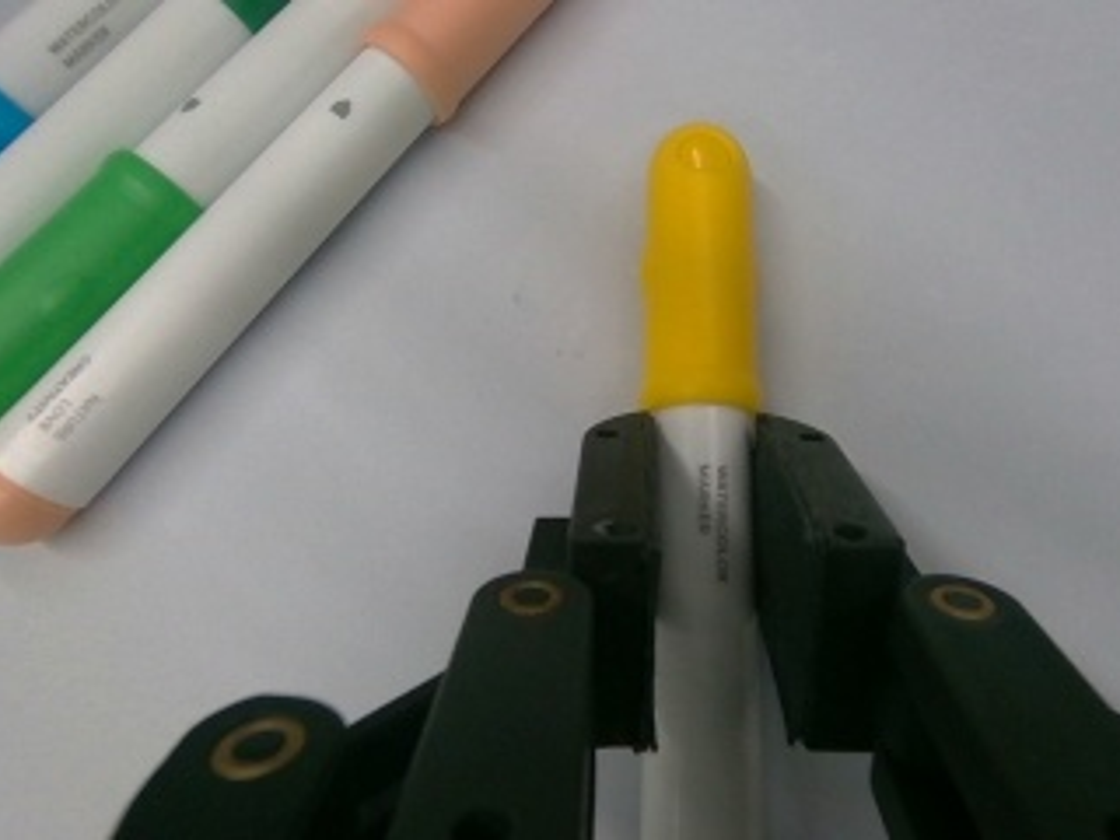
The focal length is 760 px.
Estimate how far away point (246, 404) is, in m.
0.12
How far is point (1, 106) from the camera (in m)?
0.12
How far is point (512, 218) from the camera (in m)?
0.13
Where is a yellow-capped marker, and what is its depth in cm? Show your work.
Position in the image: (701, 264)
Edges: (642, 267), (754, 267)
Span in pixels = 754 - 642 = 112 px
Real span ≈ 1.4 cm
Distance from the camera = focal length · real span / span in pixels = 760 · 1.4 / 112 = 9.5 cm
